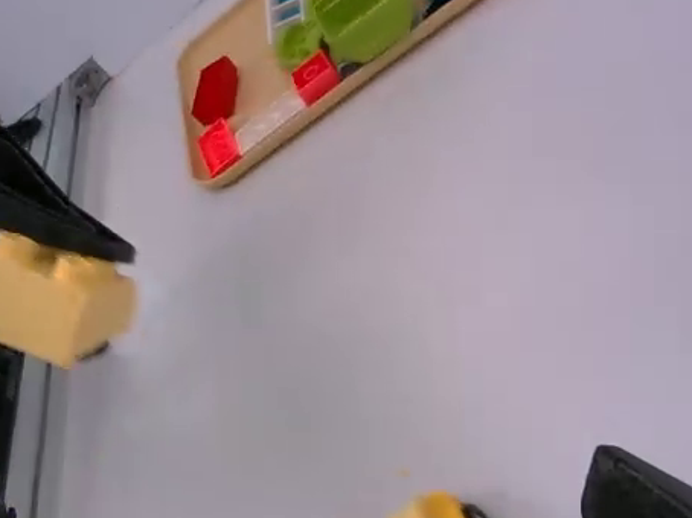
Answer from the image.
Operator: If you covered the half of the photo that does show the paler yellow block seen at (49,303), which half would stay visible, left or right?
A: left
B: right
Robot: B: right
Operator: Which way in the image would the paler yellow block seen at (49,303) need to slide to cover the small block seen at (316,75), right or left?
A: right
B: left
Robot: A: right
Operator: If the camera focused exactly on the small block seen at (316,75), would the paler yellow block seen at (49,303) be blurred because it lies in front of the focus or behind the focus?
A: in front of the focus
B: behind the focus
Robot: A: in front of the focus
